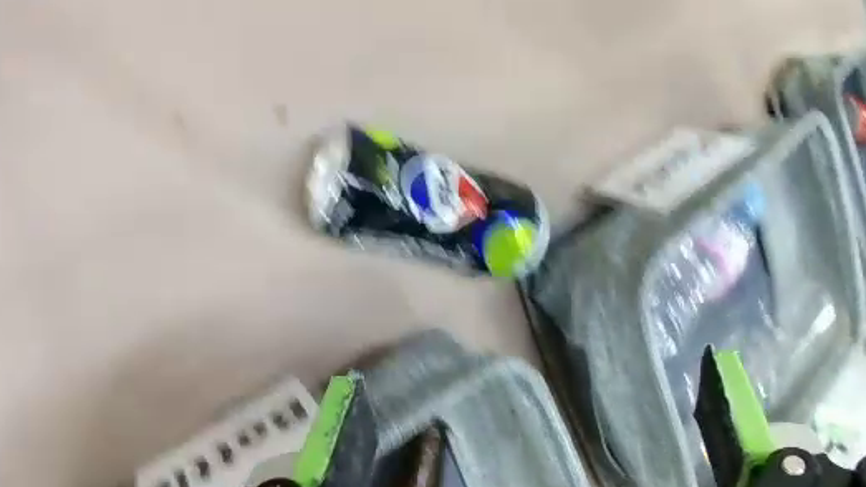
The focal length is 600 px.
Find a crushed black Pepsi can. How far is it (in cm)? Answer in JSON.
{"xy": [380, 192], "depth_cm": 30.0}
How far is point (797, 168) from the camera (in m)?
0.455
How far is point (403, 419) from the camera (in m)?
0.264
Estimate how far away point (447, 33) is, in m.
0.381
